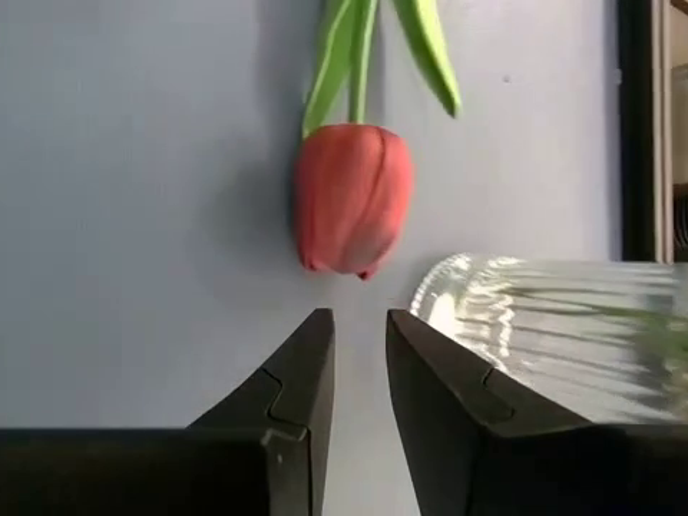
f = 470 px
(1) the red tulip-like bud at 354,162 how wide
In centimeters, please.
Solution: 3.1
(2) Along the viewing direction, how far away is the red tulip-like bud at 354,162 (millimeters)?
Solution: 122
